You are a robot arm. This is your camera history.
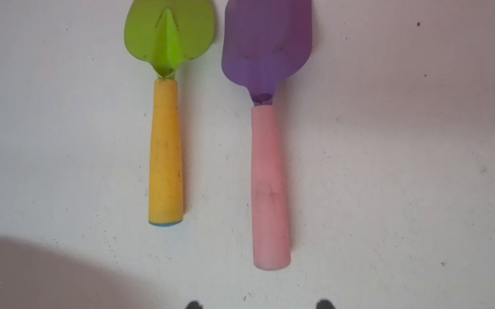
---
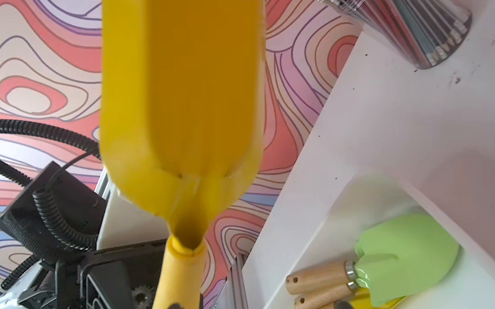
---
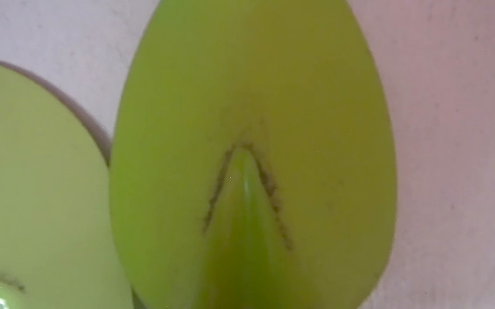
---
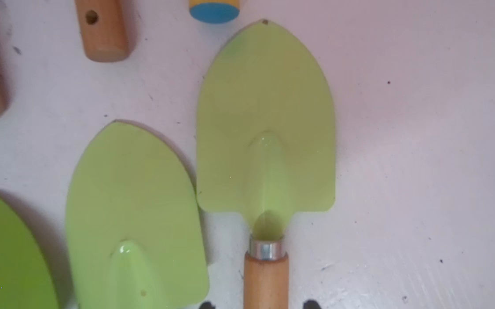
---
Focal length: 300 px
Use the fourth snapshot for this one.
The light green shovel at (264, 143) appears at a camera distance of 14.6 cm.
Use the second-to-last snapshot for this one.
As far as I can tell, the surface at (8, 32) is 8.8 cm from the camera.
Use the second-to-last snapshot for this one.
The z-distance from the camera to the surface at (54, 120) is 9.1 cm.
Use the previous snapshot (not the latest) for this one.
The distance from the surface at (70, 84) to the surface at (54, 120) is 1.1 cm.
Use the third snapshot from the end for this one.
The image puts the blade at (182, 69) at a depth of 10.2 cm.
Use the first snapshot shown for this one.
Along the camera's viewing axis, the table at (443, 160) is 18.6 cm out.
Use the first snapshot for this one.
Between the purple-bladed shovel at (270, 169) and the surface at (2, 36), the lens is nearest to the purple-bladed shovel at (270, 169).
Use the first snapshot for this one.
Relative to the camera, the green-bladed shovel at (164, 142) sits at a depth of 22.0 cm.
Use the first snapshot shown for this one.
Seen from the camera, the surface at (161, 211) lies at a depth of 21.7 cm.
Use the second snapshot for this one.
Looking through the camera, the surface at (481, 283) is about 23.4 cm away.
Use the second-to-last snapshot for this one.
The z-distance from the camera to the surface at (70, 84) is 9.0 cm.
